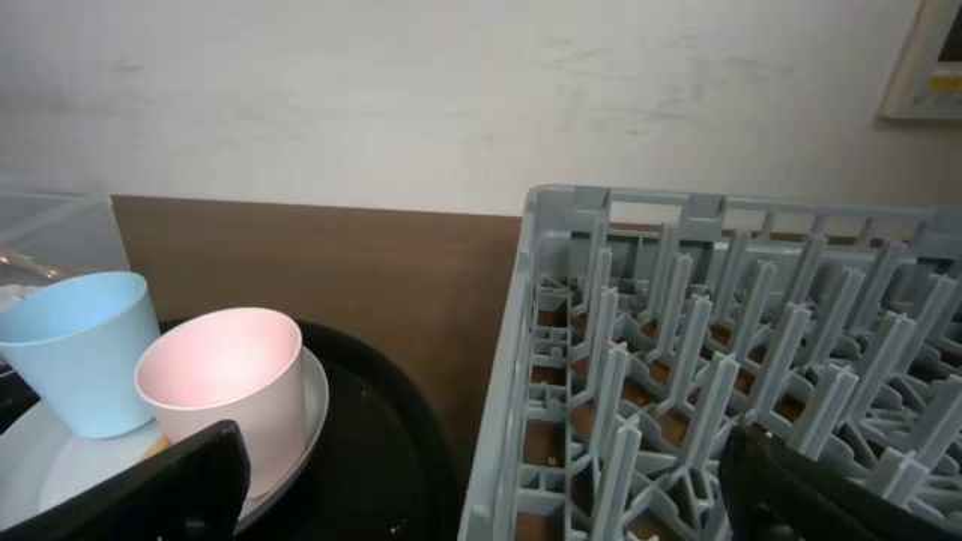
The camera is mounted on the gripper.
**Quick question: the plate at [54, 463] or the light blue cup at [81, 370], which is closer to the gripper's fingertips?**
light blue cup

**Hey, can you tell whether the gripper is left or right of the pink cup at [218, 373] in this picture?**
right

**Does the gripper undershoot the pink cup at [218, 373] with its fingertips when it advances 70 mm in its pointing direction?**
Yes

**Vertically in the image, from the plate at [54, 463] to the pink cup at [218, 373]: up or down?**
up

